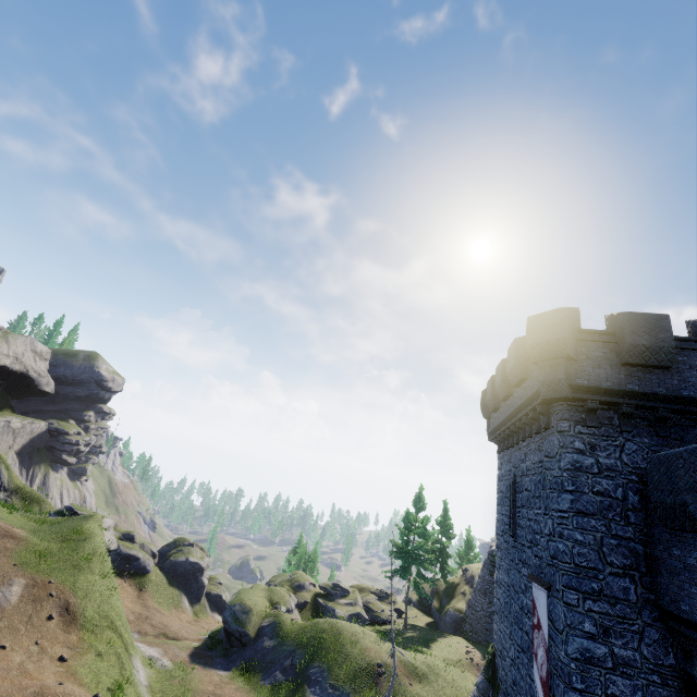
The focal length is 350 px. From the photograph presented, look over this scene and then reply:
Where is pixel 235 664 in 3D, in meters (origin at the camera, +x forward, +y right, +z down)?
(22.61, -7.31, 20.53)

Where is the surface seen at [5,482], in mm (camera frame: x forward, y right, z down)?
(31719, -31174, 12241)

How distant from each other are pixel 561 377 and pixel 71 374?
8381 cm

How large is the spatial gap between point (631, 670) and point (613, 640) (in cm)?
65

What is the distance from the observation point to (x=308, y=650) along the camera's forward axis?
2103 centimetres

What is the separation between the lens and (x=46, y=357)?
62.2m

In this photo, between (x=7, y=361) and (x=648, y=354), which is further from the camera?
(x=7, y=361)

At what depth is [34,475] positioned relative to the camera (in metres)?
60.0

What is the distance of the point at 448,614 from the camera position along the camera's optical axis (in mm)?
34625

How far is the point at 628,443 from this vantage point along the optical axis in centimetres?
1118

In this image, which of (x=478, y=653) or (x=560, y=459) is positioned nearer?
(x=560, y=459)

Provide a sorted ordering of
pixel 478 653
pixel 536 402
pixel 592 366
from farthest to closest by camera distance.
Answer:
pixel 478 653 > pixel 536 402 > pixel 592 366

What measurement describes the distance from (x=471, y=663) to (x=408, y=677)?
9402mm

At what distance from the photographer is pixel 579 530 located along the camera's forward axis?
34.5 ft

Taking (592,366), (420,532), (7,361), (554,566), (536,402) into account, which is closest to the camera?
(554,566)

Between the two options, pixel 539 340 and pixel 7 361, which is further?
pixel 7 361

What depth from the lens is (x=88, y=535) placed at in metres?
21.2

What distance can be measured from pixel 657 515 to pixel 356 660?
18349 millimetres

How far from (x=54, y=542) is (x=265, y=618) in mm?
15028

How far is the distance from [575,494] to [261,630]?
24.3m

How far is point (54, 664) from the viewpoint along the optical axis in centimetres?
1338

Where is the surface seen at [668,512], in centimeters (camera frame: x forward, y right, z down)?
(886, 813, 417)

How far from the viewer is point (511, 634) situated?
14.5 m
